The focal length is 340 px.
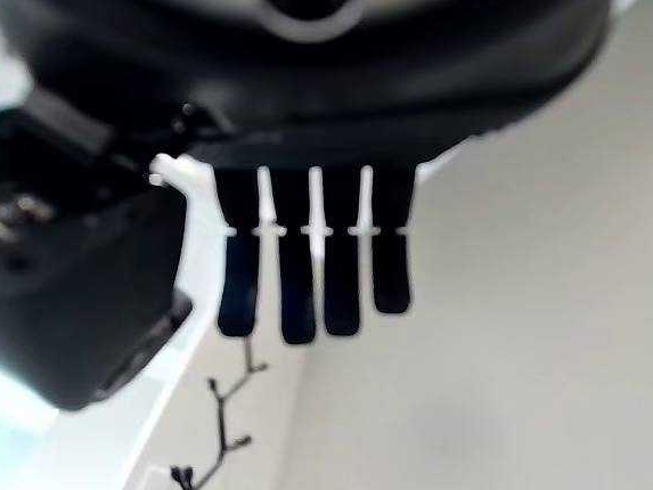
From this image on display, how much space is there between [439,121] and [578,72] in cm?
2.6

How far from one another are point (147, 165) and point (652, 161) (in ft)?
2.435

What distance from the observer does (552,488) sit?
47.1 cm

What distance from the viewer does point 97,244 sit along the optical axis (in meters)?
0.062

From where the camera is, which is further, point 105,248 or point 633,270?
point 633,270

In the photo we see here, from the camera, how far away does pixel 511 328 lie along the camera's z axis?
626 mm

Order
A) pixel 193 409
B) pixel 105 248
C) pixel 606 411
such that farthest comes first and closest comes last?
pixel 193 409 → pixel 606 411 → pixel 105 248

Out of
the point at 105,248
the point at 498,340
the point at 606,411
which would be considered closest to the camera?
the point at 105,248

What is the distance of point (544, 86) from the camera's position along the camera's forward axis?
0.196ft

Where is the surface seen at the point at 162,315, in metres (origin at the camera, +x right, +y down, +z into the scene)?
(-0.041, 0.018, 0.088)

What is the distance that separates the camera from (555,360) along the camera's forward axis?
1.774ft

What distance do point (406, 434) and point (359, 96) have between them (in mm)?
790

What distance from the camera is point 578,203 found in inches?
24.42

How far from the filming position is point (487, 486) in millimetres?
539

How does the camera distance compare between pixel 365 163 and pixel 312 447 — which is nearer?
pixel 365 163

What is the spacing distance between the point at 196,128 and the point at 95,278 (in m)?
0.034

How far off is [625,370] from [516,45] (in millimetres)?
600

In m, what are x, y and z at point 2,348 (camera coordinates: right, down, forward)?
(-0.059, 0.019, 0.064)

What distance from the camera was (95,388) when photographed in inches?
3.11

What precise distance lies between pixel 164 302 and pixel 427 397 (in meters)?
0.738

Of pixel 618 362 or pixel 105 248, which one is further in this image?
pixel 618 362

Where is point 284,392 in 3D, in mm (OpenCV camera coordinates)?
(-137, 480, 1121)

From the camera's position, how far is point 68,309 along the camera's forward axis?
6.5 centimetres
